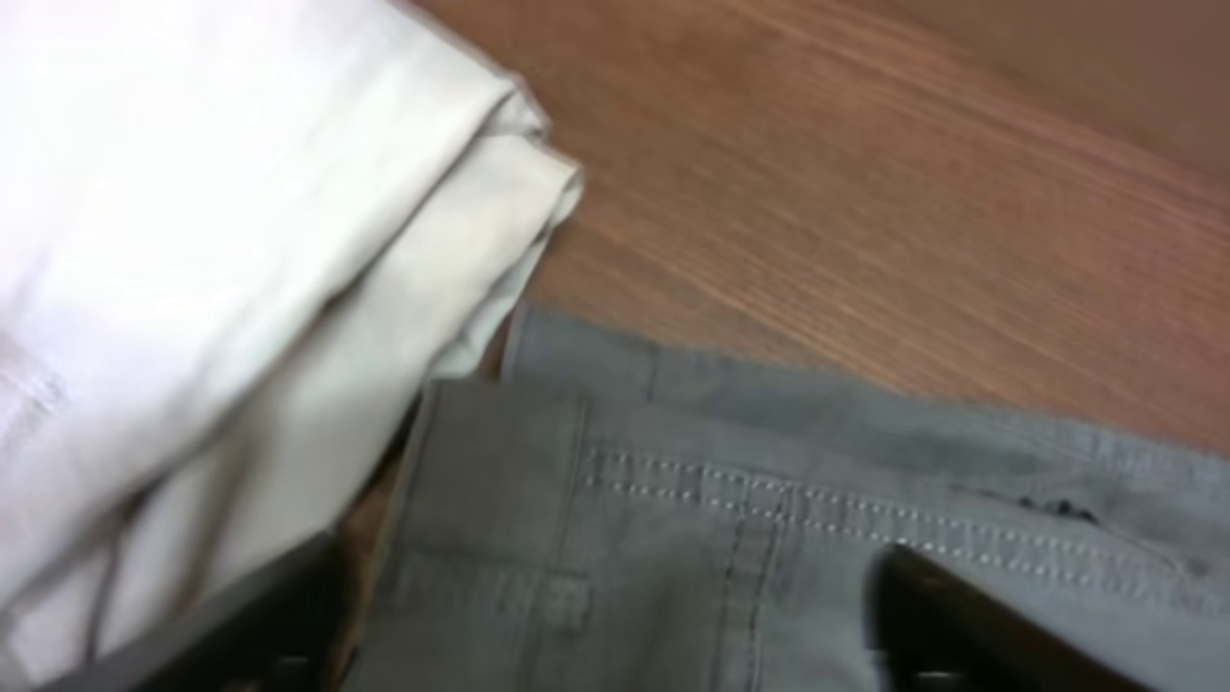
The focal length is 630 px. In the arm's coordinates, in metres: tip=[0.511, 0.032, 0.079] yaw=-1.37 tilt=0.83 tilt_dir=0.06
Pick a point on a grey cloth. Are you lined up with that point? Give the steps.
Grey cloth: pixel (656, 496)
Where the gripper would land if lowered vertically: (570, 575)
Error right in the image ~ 0.023 m
Error up in the image ~ 0.021 m
Image right, in the arm's axes = (cos(yaw), sin(yaw)) = (cos(-1.37), sin(-1.37)) = (0.199, -0.980)
Image up, in the arm's axes = (-sin(yaw), cos(yaw)) = (0.980, 0.199)
Move = error right * image right + error up * image up = 0.023 * (0.199, -0.980) + 0.021 * (0.980, 0.199) = (0.025, -0.018) m
Target = tip + move = (0.511, 0.032) + (0.025, -0.018) = (0.536, 0.014) m
Distance to move = sqrt(0.025**2 + (-0.018)**2) = 0.031 m
Lined up (within 0.02 m)? 0.031 >= 0.02, so no
